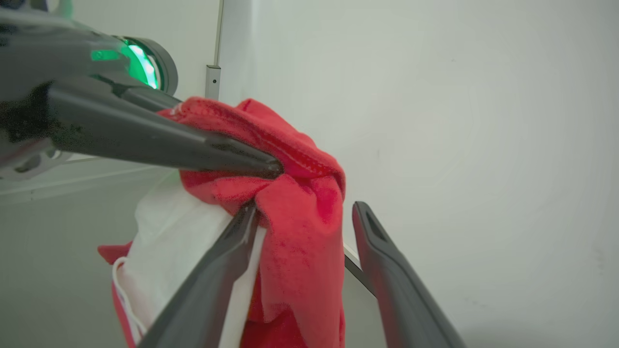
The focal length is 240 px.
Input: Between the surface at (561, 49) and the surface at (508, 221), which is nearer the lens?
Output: The surface at (561, 49)
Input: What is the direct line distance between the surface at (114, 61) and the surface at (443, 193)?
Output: 18.3 in
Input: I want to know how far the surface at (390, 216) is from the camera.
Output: 19.8 in
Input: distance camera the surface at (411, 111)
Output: 17.1 in
